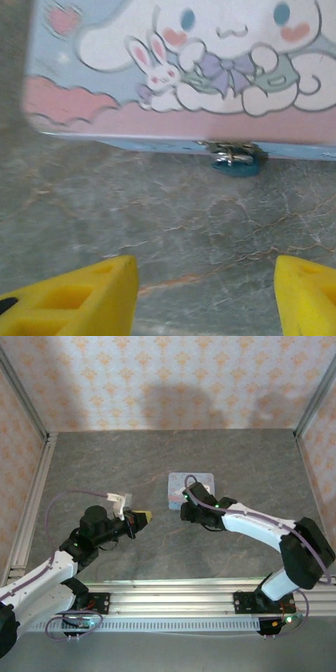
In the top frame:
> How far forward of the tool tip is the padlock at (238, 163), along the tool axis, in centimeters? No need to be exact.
Moving straight along its axis, the tool tip reaches the level of the padlock at (238, 163) after 5 centimeters.
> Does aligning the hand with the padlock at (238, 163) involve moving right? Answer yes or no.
Yes
